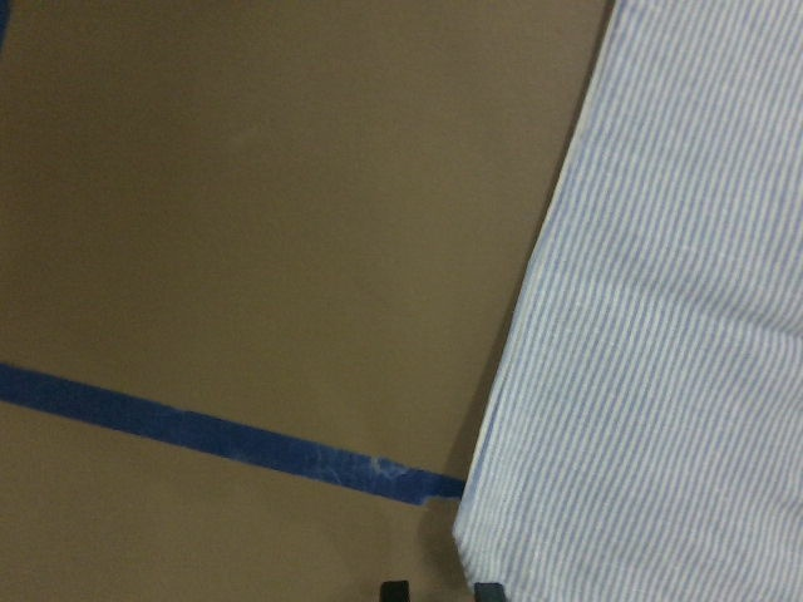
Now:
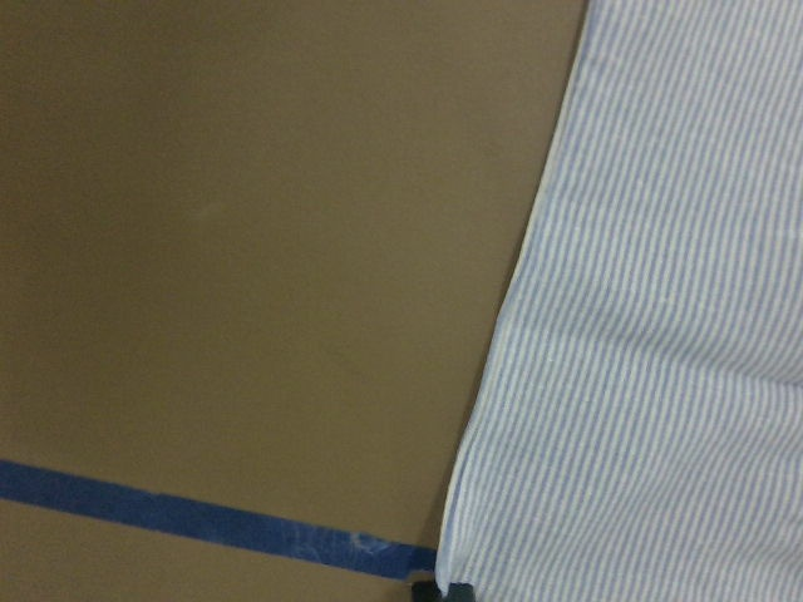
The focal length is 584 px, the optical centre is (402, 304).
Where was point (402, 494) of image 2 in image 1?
[423, 424]
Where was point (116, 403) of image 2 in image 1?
[149, 320]
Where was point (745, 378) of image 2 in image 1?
[762, 329]
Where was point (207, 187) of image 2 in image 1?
[249, 111]
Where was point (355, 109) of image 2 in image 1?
[398, 42]
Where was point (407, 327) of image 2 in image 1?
[437, 261]
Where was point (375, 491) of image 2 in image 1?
[398, 419]
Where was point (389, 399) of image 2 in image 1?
[416, 330]
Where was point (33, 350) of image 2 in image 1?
[69, 264]
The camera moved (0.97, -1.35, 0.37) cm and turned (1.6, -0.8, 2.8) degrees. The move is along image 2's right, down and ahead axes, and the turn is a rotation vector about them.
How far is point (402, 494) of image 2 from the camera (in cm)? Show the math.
Match in image 1: (423, 424)
Lens distortion: small
With the camera's turn undone = (423, 424) rotated by (-1.6, 0.8, -2.8) degrees = (438, 440)
Shift in y = 440 - 494 = -54 px
Pixels from centre = 440 - 304 = 136 px
Depth = (focal length × move down - pixels from centre × move ahead) / shift = (584 × (-1.35) - 136 × 0.37) / (-54) = (-788.4 - 50.32) / (-54) = -838.72 / (-54) = 15.5 cm
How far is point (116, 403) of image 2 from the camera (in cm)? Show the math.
Match in image 1: (149, 320)
Lens distortion: small
With the camera's turn undone = (149, 320) rotated by (-1.6, 0.8, -2.8) degrees = (160, 348)
Shift in y = 348 - 403 = -55 px
Pixels from centre = 348 - 304 = 44 px
Depth = (focal length × move down - pixels from centre × move ahead) / shift = (584 × (-1.35) - 44 × 0.37) / (-55) = (-788.4 - 16.28) / (-55) = -804.68 / (-55) = 14.6 cm
